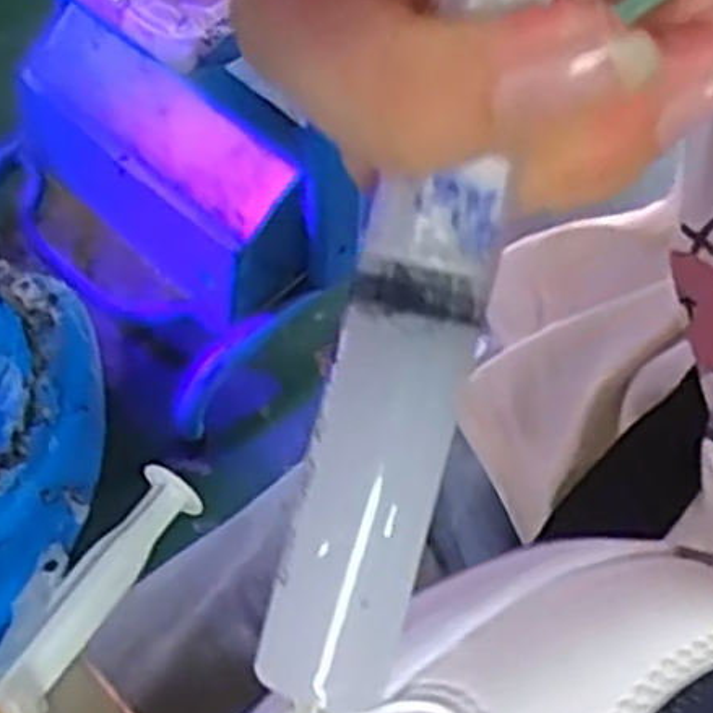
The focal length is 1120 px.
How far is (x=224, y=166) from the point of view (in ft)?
3.366

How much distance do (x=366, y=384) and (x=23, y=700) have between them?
134 mm

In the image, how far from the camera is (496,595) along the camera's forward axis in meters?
0.165

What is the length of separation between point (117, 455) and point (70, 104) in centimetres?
34.9

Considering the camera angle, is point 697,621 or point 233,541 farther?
point 233,541

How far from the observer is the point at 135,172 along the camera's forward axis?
1.076 meters

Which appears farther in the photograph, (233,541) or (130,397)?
(130,397)

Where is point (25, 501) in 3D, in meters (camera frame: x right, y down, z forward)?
(-0.068, 0.030, 0.224)

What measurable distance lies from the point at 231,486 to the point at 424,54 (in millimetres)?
1026

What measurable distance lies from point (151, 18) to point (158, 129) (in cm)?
27.4

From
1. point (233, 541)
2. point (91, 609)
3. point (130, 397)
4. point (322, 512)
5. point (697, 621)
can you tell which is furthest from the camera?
point (130, 397)

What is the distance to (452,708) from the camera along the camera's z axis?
0.492 feet

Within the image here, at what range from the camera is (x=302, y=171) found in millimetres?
1011

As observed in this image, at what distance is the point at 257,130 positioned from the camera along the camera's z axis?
101.3 cm

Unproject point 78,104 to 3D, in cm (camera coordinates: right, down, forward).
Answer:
(-27.4, -24.7, 110.2)

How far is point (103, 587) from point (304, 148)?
2.639 feet

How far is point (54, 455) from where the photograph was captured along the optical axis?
0.228m

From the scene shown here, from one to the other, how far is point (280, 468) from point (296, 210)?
0.263m

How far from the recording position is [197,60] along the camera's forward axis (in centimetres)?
78.8

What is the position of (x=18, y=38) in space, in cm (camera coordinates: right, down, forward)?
(-44.1, -41.4, 145.9)

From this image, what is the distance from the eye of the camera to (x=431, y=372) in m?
0.135

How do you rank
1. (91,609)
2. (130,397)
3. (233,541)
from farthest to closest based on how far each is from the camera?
(130,397) > (233,541) > (91,609)
